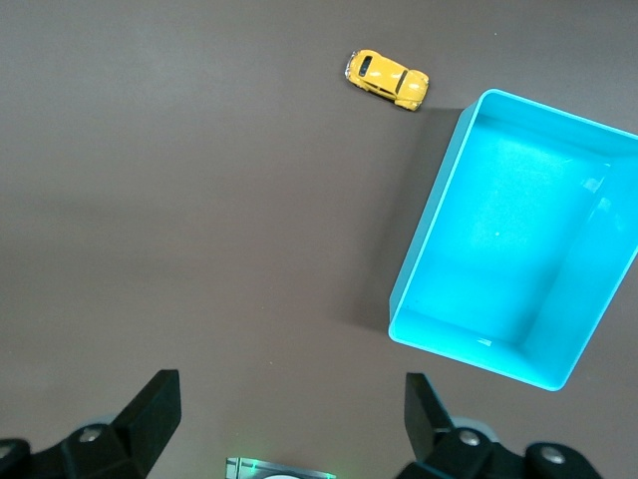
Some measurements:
> how far away is the bin @ (518, 236) from the car @ (387, 80)
I need it in mm. No need to be exact. Leave out the unit.
289
> From the camera's point of view, which is nearer: the spot at (126, 365) or the car @ (387, 80)?
car @ (387, 80)
> Estimate depth: the bin @ (518, 236). I need it in mm. No need to be exact. Leave out the unit.
555
> The spot at (595, 442) from the spot at (69, 345), distance? I need it in mm. No need to be exact. Leave out the unit.
891
